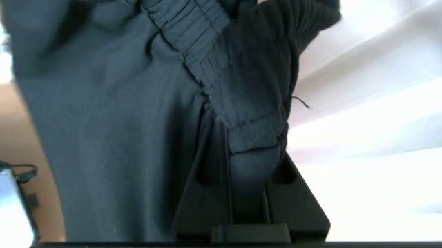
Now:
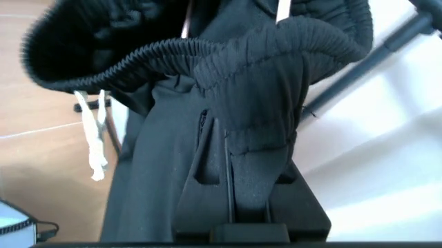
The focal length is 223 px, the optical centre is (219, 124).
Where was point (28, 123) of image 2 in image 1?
out of view
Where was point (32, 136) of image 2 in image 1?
out of view
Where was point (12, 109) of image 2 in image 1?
out of view
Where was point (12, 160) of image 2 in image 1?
out of view
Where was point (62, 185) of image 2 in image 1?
[29, 125]
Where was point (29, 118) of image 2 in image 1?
out of view
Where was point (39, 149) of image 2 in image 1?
out of view
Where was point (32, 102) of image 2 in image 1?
out of view
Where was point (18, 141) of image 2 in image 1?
out of view
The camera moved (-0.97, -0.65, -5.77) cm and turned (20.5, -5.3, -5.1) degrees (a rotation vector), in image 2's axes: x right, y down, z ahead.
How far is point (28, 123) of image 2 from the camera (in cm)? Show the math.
Same point in image 1: out of view, so can't triangulate
Depth by eye ≈ 100.2 cm
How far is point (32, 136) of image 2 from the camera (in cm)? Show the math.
Same point in image 1: out of view, so can't triangulate
Depth by eye ≈ 98.8 cm
